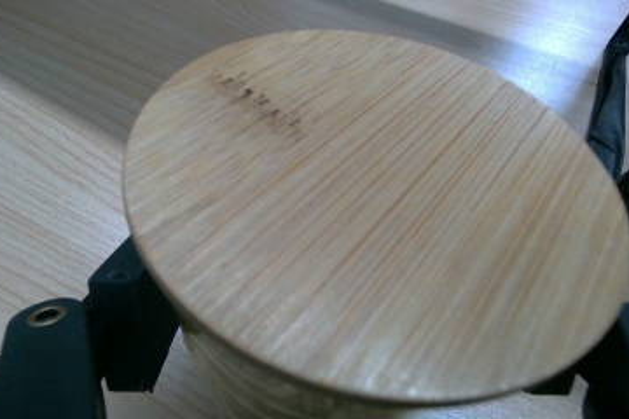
<question>Looking at this photo, what's the depth of the lid at (373, 210)? Reply in plain English.</question>
<answer>It's about 0.044 meters away.</answer>
<question>the lid at (373, 210), width
Reply in plain English.</question>
<answer>About 0.058 meters across.</answer>
